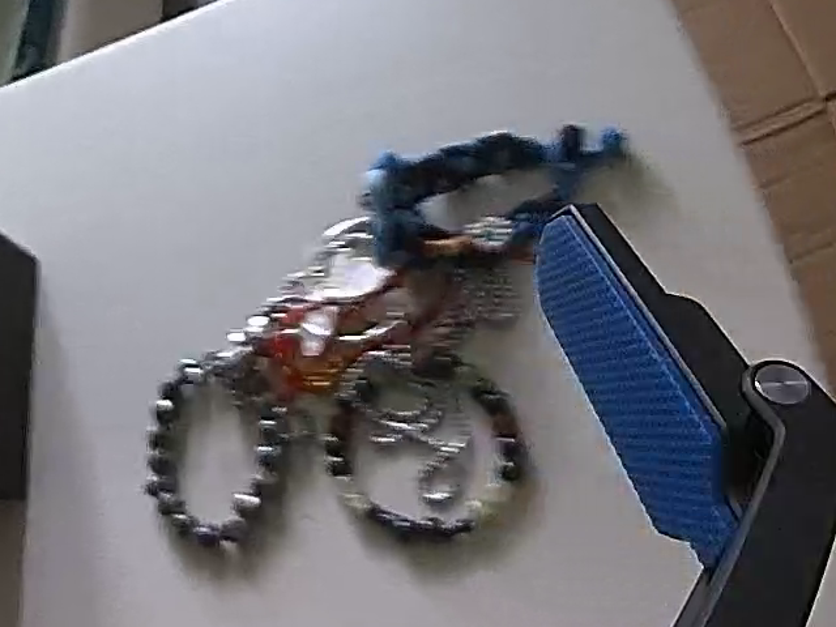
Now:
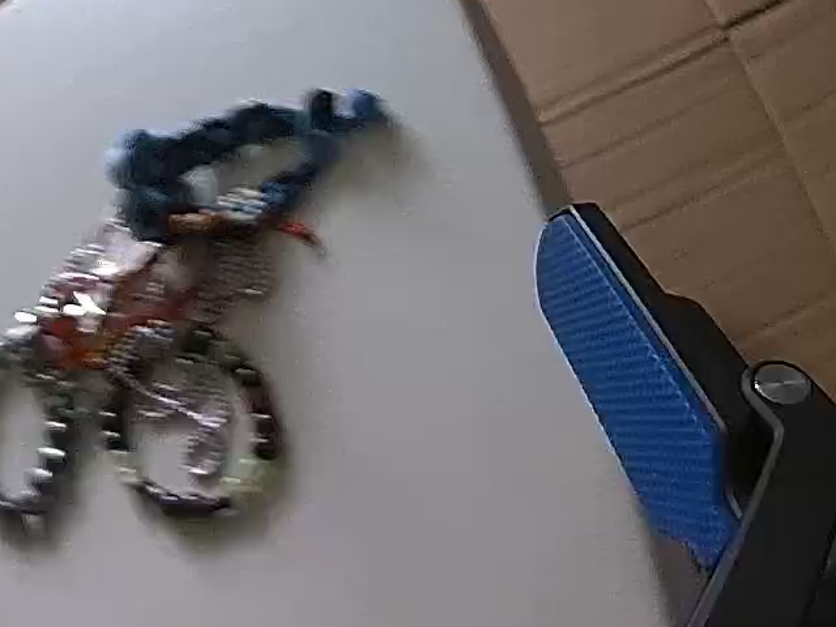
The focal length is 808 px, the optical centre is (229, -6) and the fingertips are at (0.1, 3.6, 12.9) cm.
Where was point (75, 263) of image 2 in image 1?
[294, 284]
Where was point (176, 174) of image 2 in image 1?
[418, 200]
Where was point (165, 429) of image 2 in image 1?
[394, 454]
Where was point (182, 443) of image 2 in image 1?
[414, 468]
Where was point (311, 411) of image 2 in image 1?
[558, 439]
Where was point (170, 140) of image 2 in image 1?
[415, 165]
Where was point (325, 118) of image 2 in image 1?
[574, 152]
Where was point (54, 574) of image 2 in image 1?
[252, 598]
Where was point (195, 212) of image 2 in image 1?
[447, 237]
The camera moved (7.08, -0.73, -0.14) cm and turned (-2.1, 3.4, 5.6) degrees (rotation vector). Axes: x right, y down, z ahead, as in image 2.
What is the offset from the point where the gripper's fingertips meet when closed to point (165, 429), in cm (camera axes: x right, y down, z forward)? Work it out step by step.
Same point in image 1: (394, 454)
Lens distortion: too large to triangulate
Depth by eye ≈ 22.4 cm
Right of the camera ≈ -2.0 cm
Down from the camera ≈ 13.5 cm
From the fingertips = (right, down, depth) − fingertips = (-2.0, 13.5, 22.4) − (0.1, 3.6, 12.9) = (-2.1, 9.9, 9.5) cm
Between the fingers? no
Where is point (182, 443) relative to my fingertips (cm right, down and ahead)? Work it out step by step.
Same point in image 1: (414, 468)
Lens distortion: too large to triangulate
Depth by eye ≈ 21.7 cm
Right of the camera ≈ -1.4 cm
Down from the camera ≈ 13.6 cm
From the fingertips = (right, down, depth) − fingertips = (-1.4, 13.6, 21.7) − (0.1, 3.6, 12.9) = (-1.5, 10.0, 8.8) cm
Between the fingers? no
